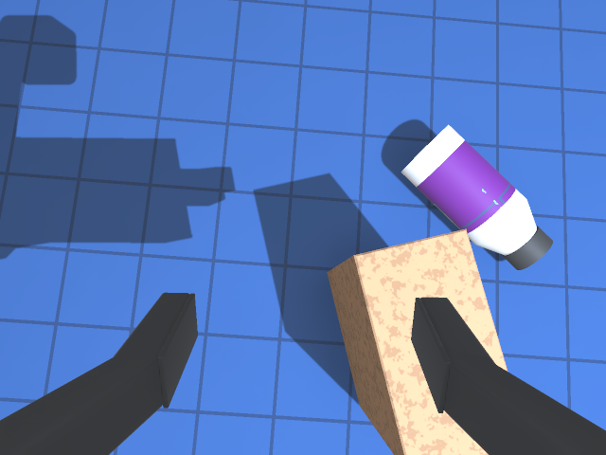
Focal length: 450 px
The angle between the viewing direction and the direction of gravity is 9 deg.
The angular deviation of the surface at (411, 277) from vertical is 90 deg.
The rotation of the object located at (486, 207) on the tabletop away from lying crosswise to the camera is 46 deg.
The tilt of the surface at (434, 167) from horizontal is 36 deg.
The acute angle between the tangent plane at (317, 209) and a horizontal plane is 0 deg.
